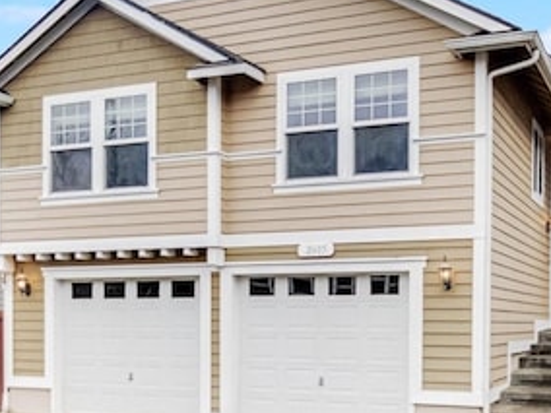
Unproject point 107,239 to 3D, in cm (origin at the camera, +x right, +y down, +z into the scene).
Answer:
(-230, 45, 1207)

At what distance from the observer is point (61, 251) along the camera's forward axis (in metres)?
12.4

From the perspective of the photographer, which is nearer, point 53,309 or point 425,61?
point 425,61

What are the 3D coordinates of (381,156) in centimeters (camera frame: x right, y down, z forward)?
(134, -64, 1102)

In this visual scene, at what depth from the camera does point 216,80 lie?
37.7 feet

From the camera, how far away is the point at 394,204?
1089 centimetres

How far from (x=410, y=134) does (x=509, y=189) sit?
1799 mm

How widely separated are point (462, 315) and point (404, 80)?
299 cm

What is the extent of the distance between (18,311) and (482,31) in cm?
770

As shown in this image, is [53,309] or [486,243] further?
[53,309]

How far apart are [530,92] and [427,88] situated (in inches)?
92.6

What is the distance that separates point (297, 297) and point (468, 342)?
2.27 meters

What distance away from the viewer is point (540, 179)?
46.2 ft

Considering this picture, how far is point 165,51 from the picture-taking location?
11.9 m

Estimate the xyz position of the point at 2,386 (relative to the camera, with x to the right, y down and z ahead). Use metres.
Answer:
(-4.10, 2.71, 13.34)

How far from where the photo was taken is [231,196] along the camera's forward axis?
11716mm

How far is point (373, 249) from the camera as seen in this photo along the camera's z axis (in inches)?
431

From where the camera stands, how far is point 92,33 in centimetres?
1235

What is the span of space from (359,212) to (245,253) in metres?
1.66

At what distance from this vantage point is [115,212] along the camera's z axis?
12115 mm
